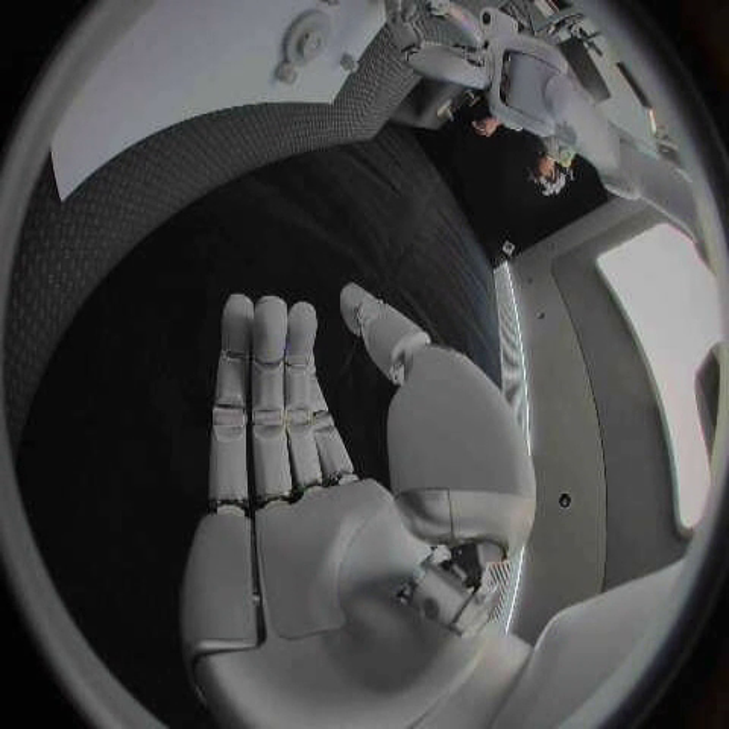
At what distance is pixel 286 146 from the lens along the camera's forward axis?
259mm
